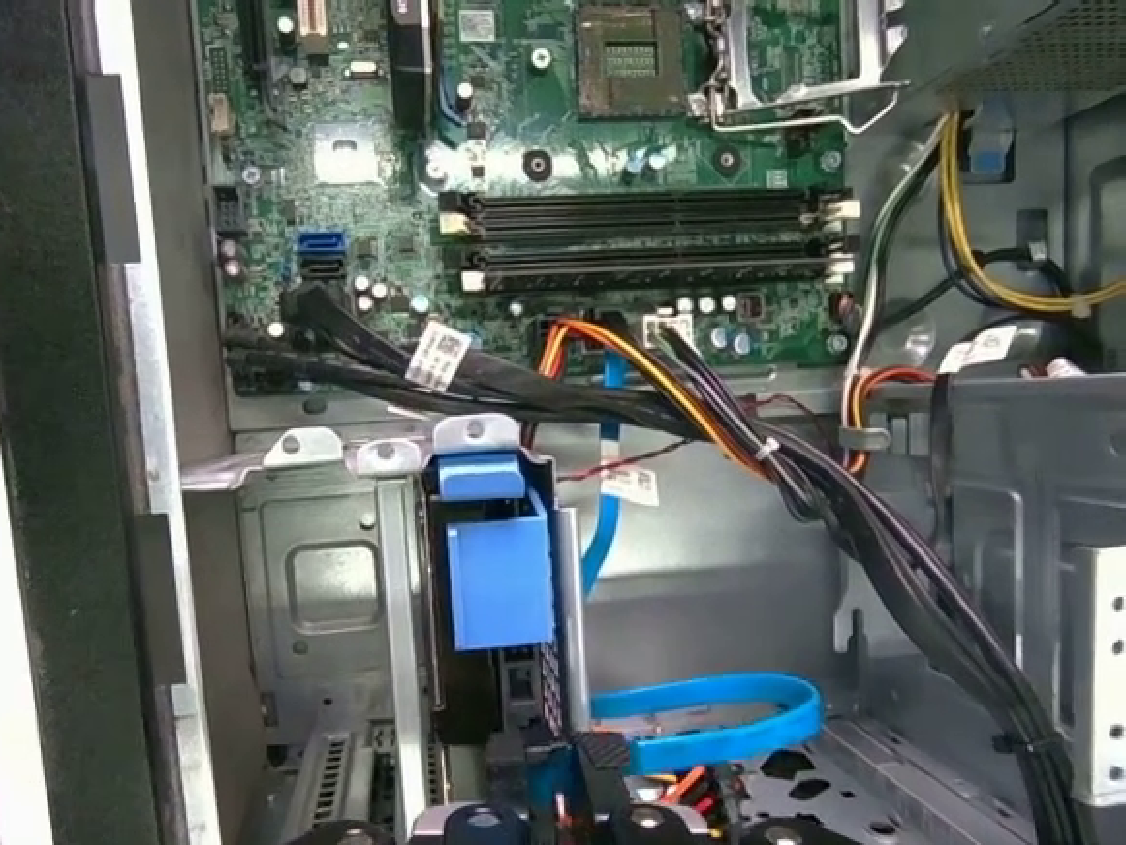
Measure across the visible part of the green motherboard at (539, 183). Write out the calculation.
Real span ~ 24.3 cm
Endpoints: (212, 183), (842, 183)
Apparent span = 842 - 212 = 630 px
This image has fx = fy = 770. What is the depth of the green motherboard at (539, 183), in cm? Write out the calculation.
Depth = focal length * real span / apparent span = 770 * 24.3 / 630 = 29.7 cm
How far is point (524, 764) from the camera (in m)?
0.166
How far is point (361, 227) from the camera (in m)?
0.284
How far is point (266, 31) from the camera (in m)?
0.269
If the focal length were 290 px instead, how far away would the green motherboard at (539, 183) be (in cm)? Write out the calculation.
Depth = focal length * real span / apparent span = 290 * 24.3 / 630 = 11.2 cm
